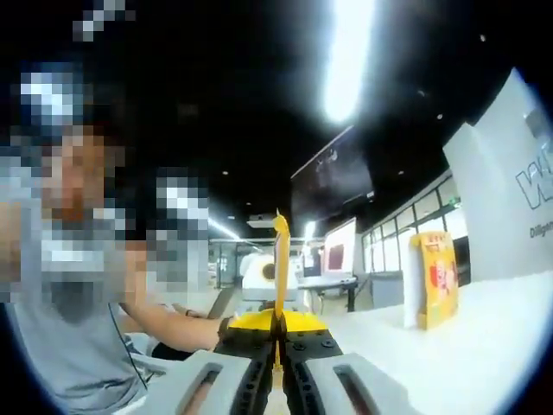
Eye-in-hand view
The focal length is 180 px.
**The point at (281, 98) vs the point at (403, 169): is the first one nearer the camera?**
Yes

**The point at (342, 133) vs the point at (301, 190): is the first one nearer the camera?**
Yes

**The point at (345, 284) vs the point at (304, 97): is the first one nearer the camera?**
Yes

